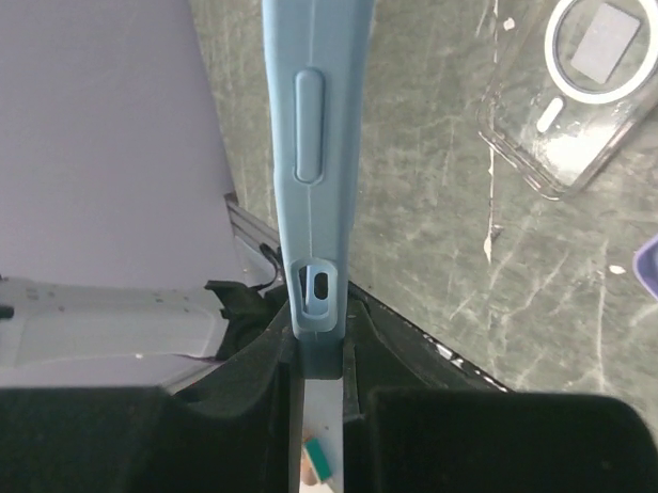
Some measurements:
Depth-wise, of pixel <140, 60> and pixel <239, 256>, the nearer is pixel <140, 60>.
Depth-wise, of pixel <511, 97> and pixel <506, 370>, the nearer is pixel <511, 97>.
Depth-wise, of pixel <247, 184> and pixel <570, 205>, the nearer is pixel <570, 205>.
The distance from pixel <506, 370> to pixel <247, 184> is 46.6 cm.
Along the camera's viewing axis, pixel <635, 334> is 24.4 cm out.
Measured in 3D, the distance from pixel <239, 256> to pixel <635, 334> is 68.2 cm.
